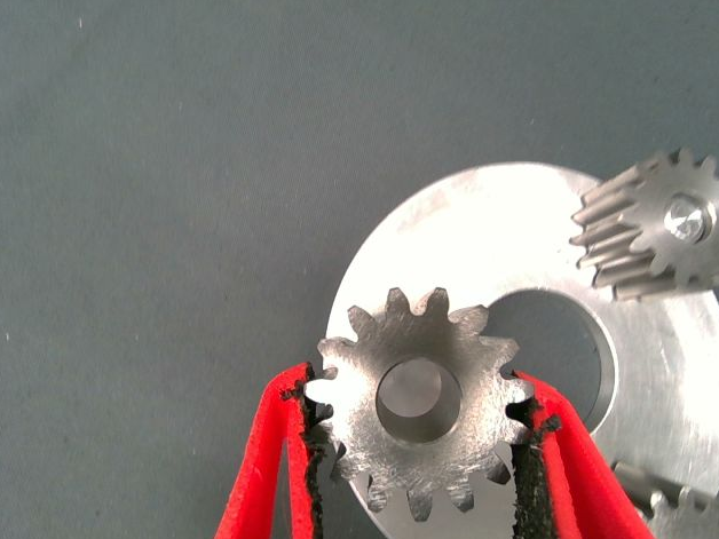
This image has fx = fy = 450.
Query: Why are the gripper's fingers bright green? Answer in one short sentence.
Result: The gripper's fingers are not green; they are red with black tips.
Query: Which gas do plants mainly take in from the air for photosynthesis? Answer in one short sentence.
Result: Plants mainly take in carbon dioxide for photosynthesis.
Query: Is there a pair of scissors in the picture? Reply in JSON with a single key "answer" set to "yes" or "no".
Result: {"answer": "no"}
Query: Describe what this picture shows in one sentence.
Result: A red gripper with black, worn tips holds a silver metal gear with a hole in its center above a round metal plate with a large hole, with more toothed metal parts on the right, all over a dark grey surface.
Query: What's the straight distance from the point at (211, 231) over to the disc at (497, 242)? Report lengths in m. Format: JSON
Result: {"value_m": 0.090}
